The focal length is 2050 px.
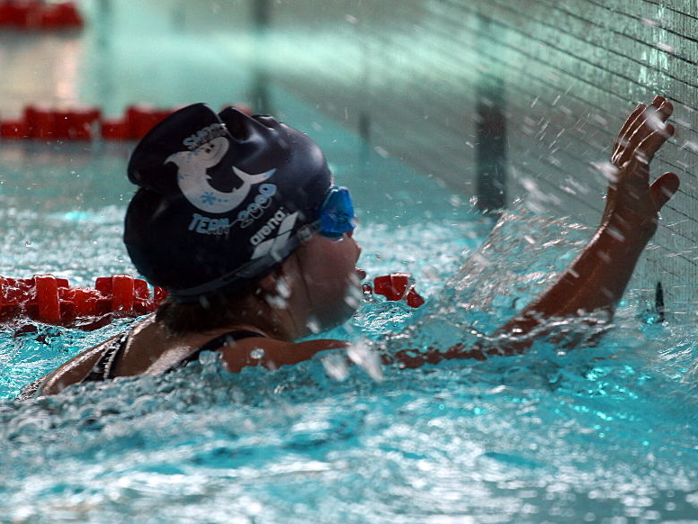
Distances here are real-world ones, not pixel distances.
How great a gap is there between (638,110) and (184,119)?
834mm

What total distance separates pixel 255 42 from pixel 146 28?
8006mm

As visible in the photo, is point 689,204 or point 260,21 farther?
point 260,21

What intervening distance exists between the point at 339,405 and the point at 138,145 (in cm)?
60

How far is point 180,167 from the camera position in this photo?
335cm

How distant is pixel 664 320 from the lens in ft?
17.6

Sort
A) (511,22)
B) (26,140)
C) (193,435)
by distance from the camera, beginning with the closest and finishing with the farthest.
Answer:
(193,435) → (511,22) → (26,140)

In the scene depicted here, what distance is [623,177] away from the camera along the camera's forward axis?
11.6ft

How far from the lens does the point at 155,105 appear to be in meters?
16.2

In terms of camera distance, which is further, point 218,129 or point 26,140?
point 26,140

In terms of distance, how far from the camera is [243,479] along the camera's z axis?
2.66 meters

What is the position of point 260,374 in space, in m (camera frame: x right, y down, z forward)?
(-0.14, 0.18, 3.25)

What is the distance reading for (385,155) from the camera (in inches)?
484

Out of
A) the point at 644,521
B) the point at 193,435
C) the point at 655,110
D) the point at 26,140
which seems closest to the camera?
the point at 644,521

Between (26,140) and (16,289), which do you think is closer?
(16,289)

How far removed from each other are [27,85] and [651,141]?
14799 mm

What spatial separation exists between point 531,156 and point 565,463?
5.75 meters

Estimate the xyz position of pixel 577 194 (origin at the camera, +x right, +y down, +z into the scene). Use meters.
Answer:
(0.81, -0.24, 7.30)

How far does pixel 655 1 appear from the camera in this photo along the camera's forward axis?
560cm

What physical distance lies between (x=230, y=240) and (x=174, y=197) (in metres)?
0.12

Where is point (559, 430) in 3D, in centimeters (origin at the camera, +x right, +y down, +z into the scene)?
(31, 25, 305)

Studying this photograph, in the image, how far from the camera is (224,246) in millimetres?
3359

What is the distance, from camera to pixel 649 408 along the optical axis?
349cm
